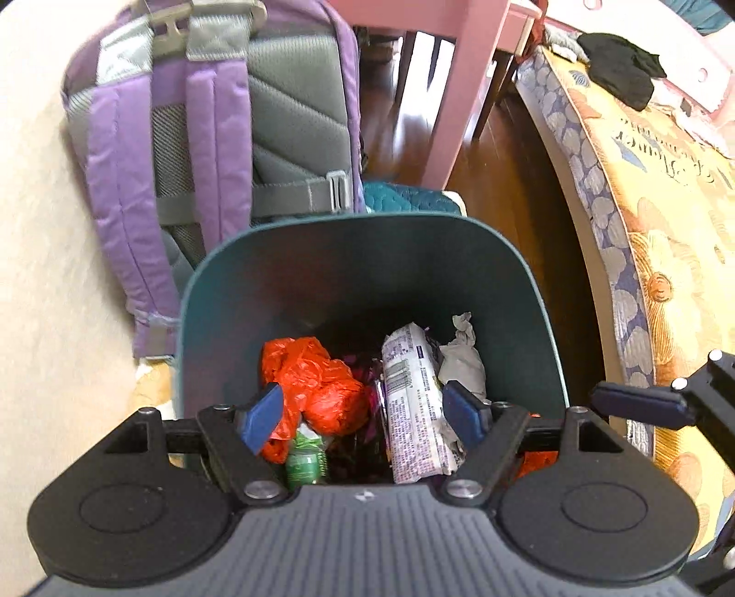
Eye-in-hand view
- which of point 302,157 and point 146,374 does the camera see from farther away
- point 146,374
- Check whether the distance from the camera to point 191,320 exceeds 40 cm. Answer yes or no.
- no
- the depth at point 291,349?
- 32.2 cm
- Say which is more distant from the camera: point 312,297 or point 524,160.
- point 524,160
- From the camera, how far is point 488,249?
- 22.8 cm
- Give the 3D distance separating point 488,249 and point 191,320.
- 20.2 cm
